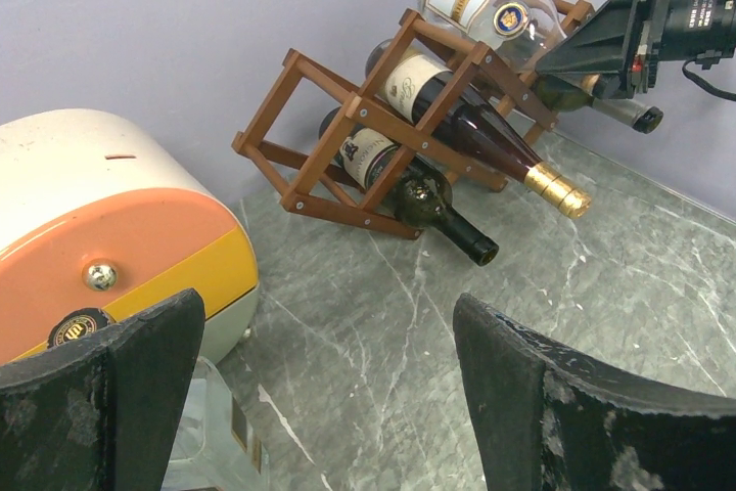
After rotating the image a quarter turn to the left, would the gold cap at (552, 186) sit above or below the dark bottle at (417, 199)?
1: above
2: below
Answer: 1: above
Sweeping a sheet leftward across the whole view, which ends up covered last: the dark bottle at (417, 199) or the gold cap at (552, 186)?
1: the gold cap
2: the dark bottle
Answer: 2: the dark bottle
